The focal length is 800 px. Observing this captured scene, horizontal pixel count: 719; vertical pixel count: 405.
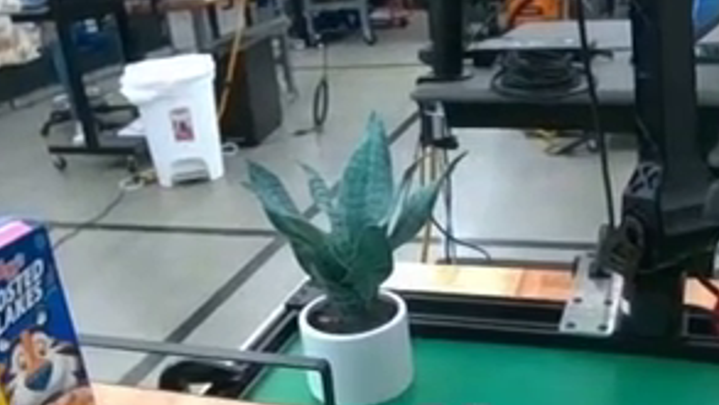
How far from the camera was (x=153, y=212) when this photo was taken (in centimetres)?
386.6

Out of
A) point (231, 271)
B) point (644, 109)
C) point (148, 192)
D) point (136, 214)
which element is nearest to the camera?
point (644, 109)

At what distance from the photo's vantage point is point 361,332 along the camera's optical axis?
27.63 inches

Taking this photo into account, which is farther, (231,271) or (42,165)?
(42,165)

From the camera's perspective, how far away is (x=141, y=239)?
3.56 m

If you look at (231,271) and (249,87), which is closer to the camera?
(231,271)

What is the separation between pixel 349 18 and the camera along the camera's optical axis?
639.1cm

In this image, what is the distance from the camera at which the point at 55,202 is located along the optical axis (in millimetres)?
4163

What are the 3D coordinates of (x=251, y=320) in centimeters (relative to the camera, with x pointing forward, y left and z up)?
(271.1, 36.9, -40.6)

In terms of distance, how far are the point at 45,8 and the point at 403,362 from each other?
164.92 inches

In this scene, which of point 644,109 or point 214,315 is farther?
point 214,315

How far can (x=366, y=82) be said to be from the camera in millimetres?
5670

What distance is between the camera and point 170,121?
4.16 m

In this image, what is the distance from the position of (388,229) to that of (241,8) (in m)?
4.65

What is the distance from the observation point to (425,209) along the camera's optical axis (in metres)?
0.68

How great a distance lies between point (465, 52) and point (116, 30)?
13.360 ft

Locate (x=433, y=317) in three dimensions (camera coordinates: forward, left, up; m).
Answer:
(0.823, -0.077, -0.121)

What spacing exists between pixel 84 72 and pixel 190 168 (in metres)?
1.19

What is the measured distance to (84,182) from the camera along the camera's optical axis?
4441 mm

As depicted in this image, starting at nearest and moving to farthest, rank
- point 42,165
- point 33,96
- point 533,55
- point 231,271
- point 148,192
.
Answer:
point 533,55 < point 231,271 < point 148,192 < point 42,165 < point 33,96

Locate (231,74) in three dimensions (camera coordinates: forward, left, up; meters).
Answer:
(4.853, 0.752, 0.741)

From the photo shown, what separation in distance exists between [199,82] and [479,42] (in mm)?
2965

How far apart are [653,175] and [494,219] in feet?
9.02
